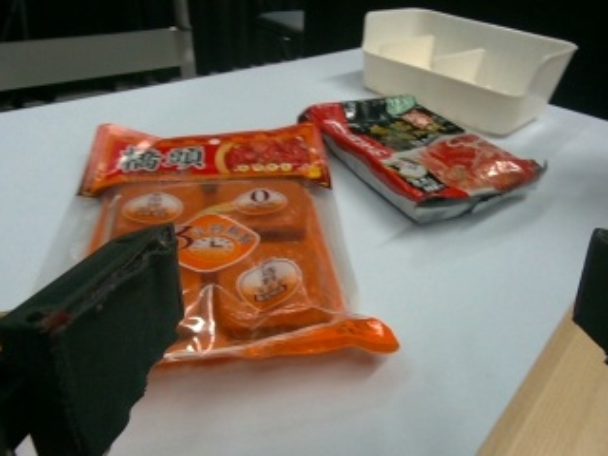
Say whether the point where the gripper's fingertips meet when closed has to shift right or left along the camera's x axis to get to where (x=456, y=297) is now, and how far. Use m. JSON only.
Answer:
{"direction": "right", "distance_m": 0.075}

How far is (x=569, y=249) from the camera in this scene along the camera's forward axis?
0.291 meters

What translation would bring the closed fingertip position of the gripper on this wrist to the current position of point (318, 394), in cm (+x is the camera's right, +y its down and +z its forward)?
(-1.3, 7.1, 8.2)

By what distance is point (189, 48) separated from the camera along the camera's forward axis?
5.934 ft

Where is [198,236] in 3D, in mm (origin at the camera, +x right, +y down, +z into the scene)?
(-61, 5, 249)

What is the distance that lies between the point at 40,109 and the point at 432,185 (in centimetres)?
40.1

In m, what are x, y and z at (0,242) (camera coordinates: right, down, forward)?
(-0.188, 0.009, 0.273)

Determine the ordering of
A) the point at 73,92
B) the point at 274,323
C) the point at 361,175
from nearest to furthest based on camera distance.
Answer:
the point at 274,323 → the point at 361,175 → the point at 73,92

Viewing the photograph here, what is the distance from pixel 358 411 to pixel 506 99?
373 millimetres

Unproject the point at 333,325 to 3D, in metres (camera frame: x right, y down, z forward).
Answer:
(0.014, 0.046, 0.196)

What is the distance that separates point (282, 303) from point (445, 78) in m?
0.366

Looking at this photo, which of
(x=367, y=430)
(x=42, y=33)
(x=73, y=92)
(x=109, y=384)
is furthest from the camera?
(x=73, y=92)

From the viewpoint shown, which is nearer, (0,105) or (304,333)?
(304,333)

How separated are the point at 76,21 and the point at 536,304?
2.106 m

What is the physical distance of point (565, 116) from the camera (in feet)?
1.714

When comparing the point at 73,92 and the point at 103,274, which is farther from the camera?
the point at 73,92

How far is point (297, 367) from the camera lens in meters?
0.205

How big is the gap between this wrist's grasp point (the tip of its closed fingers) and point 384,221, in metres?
0.203

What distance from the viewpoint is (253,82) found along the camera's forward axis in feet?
1.816

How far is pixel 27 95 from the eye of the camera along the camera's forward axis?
193.1 cm

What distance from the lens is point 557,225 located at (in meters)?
0.316

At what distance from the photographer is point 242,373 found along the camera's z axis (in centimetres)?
20.2

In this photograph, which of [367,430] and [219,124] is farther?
[219,124]

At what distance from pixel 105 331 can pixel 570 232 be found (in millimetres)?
343

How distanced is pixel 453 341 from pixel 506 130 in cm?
31.8

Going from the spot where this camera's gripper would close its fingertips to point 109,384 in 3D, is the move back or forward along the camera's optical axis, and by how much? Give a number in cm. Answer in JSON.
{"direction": "back", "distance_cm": 4.4}

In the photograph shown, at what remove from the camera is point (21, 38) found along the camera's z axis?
1.679m
